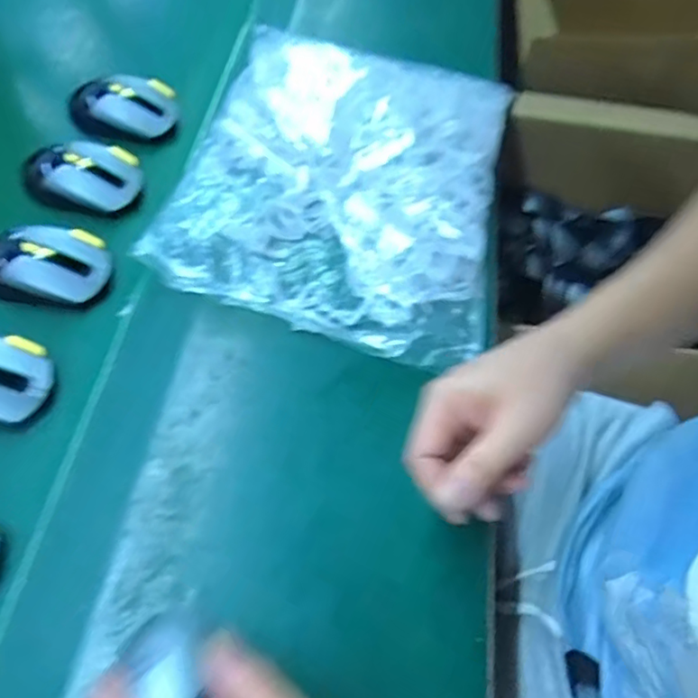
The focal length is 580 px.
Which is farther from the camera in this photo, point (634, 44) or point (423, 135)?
point (634, 44)

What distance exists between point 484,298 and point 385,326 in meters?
0.097

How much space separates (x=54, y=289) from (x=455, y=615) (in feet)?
1.296

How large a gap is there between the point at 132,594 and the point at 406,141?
0.440 m

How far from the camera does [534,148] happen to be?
828 millimetres

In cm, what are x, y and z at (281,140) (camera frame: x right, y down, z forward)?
(-6.4, -19.9, 55.8)

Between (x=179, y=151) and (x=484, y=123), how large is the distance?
0.319 metres

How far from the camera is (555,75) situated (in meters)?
1.047

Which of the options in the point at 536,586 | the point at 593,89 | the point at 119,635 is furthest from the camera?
the point at 593,89

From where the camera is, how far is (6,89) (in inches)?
51.57

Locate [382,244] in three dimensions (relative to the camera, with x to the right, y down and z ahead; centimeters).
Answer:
(2.9, -9.0, 50.3)

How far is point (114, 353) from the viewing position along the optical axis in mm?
473

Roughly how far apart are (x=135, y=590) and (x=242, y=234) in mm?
295

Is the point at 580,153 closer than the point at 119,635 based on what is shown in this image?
No

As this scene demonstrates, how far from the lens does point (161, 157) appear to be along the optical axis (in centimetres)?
61.5

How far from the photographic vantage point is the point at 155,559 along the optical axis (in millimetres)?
385

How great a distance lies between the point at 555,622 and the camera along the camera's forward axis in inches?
17.67

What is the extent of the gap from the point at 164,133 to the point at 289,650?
0.493m

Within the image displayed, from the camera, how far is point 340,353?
1.525ft

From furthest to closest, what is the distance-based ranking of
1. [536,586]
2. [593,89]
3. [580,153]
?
1. [593,89]
2. [580,153]
3. [536,586]

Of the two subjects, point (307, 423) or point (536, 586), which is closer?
point (307, 423)

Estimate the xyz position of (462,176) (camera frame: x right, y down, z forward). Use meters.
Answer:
(0.106, -0.161, 0.546)

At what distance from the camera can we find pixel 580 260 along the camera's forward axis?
0.849 meters
